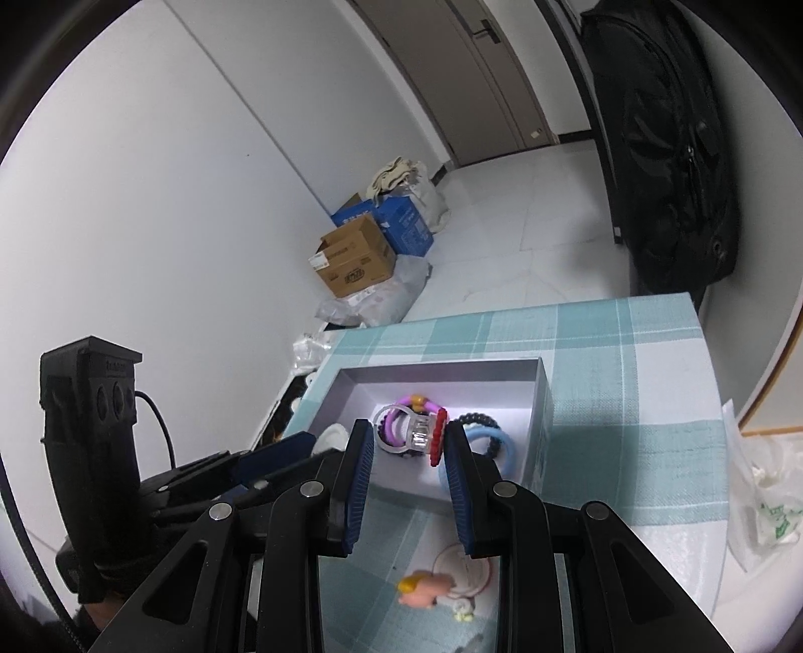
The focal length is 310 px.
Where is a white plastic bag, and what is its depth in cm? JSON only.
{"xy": [383, 302], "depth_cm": 108.4}
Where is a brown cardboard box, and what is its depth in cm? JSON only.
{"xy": [355, 257], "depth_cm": 108.4}
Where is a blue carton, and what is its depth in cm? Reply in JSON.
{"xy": [397, 216], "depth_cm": 123.3}
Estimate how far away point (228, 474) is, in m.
0.158
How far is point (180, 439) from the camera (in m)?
0.764
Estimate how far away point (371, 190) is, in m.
1.338
